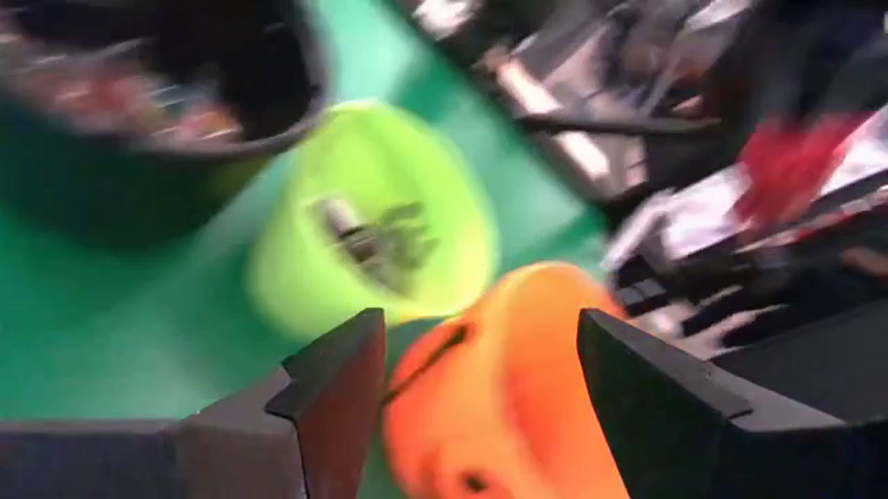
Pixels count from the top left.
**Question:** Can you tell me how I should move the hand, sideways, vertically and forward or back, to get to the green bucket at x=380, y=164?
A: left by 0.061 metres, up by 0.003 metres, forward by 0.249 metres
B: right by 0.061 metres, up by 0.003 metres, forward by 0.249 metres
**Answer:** A: left by 0.061 metres, up by 0.003 metres, forward by 0.249 metres

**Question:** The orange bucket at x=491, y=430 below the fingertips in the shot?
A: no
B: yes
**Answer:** B: yes

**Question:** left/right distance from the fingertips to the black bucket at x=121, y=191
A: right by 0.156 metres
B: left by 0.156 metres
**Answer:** B: left by 0.156 metres

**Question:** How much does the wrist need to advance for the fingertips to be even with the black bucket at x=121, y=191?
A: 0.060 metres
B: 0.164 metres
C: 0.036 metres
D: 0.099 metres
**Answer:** D: 0.099 metres

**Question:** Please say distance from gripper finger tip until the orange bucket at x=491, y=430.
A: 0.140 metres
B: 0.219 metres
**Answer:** A: 0.140 metres

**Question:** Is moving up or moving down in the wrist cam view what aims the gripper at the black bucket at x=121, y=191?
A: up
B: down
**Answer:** A: up

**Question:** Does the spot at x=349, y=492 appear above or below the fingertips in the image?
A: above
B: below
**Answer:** B: below

